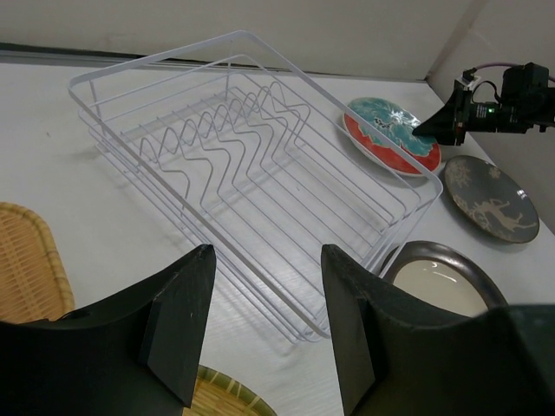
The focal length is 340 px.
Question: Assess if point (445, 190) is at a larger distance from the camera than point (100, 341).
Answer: Yes.

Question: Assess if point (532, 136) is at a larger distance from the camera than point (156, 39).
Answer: Yes.

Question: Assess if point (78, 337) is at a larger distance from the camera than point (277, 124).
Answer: No.

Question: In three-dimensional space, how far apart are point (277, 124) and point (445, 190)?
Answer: 35.1 cm.

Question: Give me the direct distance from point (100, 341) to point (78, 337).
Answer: 0.6 cm.

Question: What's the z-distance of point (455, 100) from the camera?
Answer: 66.0 cm.

